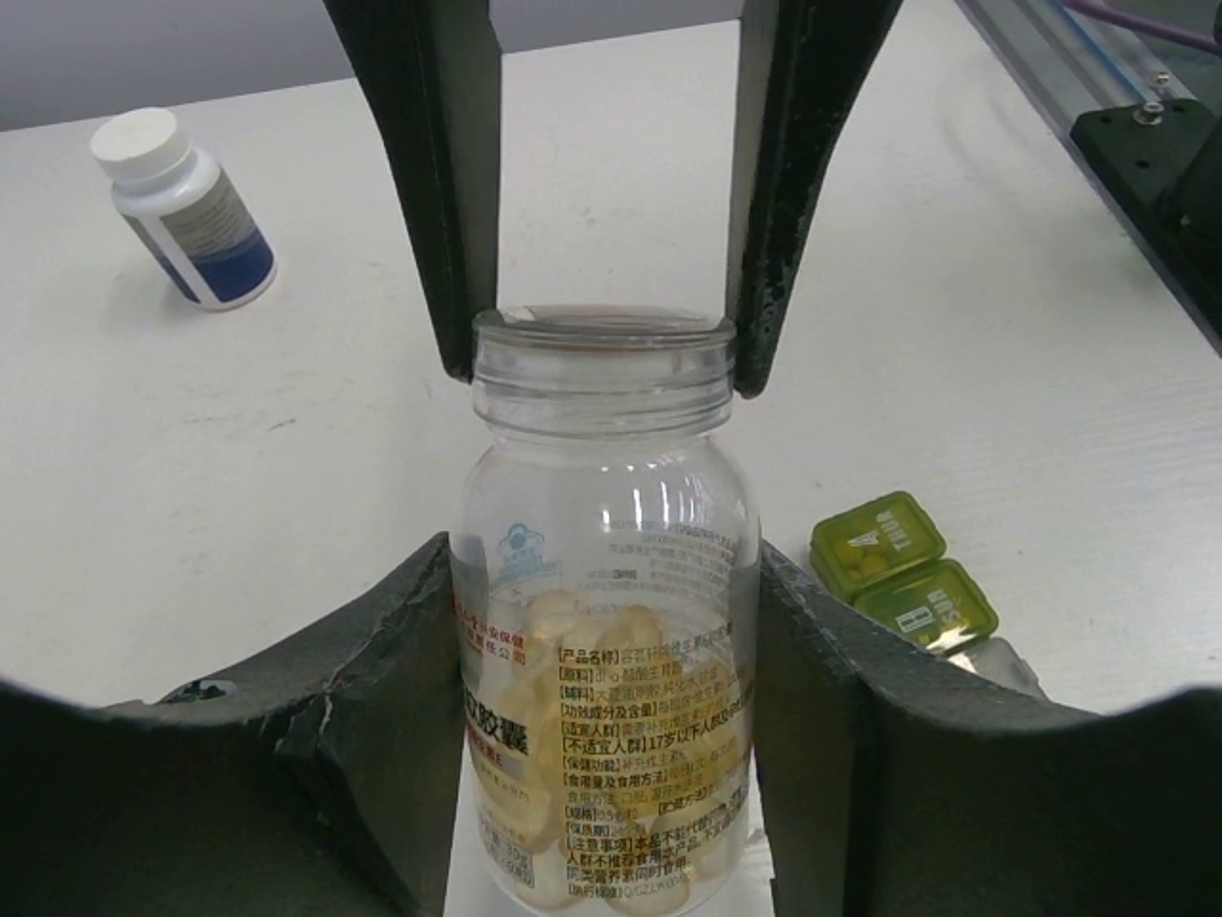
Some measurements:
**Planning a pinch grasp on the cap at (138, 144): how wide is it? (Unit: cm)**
~3.6 cm

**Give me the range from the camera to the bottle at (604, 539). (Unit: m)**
~0.104 m

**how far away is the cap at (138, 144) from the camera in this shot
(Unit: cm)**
~32.3 cm

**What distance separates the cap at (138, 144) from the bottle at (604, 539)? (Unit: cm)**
~33.7 cm

